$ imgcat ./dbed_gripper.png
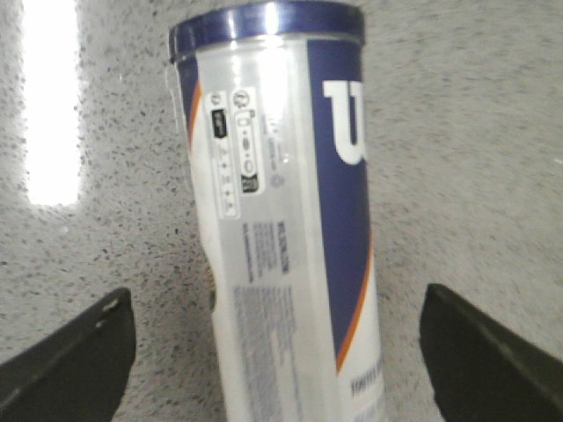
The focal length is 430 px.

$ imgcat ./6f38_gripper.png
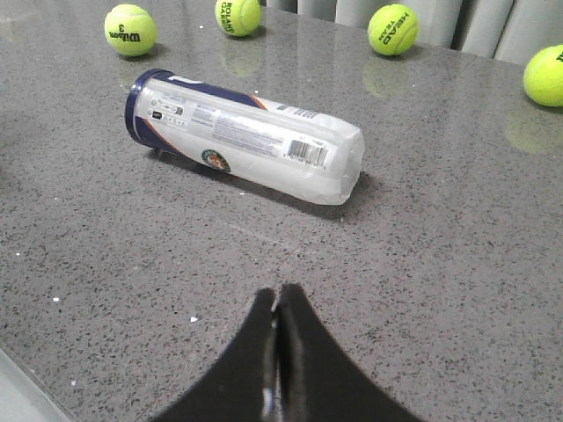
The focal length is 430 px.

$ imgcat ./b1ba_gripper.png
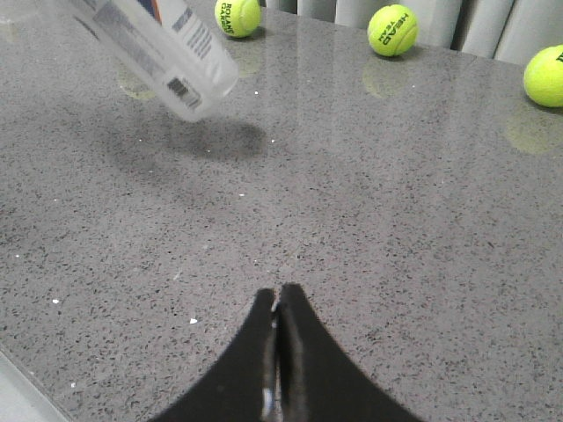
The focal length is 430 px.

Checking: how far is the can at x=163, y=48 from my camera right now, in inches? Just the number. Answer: 13.9
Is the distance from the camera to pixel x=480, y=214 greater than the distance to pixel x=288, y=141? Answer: No
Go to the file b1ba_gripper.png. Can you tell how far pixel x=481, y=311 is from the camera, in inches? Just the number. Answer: 11.8
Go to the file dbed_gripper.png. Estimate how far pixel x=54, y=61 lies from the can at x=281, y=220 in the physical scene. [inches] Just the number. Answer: 5.8
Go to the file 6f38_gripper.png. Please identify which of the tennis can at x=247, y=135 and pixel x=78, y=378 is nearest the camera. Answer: pixel x=78, y=378
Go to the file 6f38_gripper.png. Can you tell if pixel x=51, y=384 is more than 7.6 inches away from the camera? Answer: Yes
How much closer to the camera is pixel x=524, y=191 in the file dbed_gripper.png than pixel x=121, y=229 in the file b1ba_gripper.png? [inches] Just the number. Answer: 3.4
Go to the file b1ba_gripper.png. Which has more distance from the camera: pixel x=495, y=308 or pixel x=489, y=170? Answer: pixel x=489, y=170
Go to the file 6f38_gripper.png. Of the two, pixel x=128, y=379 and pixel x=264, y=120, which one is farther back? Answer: pixel x=264, y=120
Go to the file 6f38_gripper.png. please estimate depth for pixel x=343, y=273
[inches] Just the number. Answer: 12.8
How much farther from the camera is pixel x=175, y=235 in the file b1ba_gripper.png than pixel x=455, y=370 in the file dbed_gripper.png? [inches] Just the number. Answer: 10.1
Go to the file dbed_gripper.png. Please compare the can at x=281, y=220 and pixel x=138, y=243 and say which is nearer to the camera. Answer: can at x=281, y=220
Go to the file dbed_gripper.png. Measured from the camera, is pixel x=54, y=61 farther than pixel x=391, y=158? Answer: No
